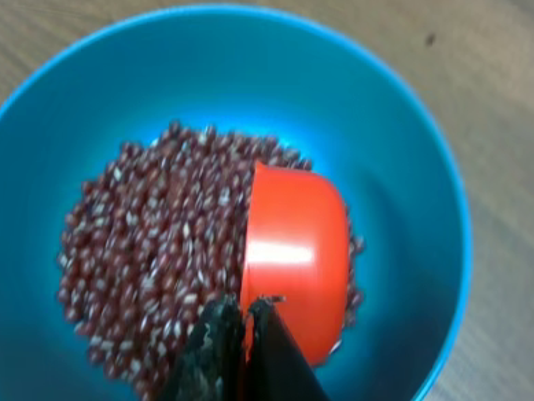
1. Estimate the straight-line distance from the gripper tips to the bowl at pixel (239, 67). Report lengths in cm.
Approximately 13.2 centimetres
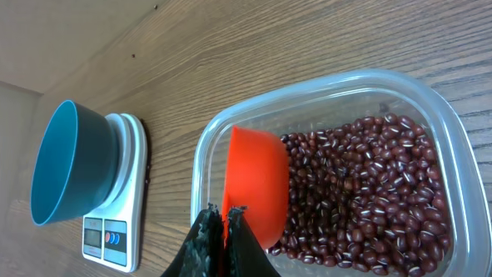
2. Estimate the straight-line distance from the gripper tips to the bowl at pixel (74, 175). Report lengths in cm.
Approximately 27.5 centimetres
